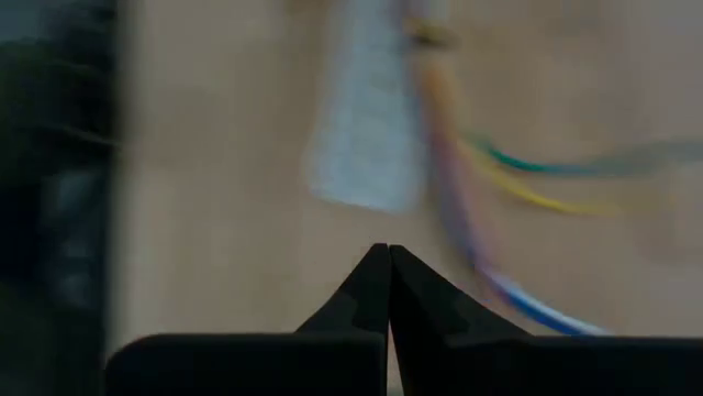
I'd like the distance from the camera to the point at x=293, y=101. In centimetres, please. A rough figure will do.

The camera is 25 cm from the point at x=293, y=101.

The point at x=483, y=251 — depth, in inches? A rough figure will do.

Depth: 9 in.

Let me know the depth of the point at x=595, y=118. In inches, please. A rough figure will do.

9 in.

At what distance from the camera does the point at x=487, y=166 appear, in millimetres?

Depth: 233 mm.

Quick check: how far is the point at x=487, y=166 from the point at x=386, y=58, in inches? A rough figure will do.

It's about 4 in.

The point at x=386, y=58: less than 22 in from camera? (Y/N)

Y.

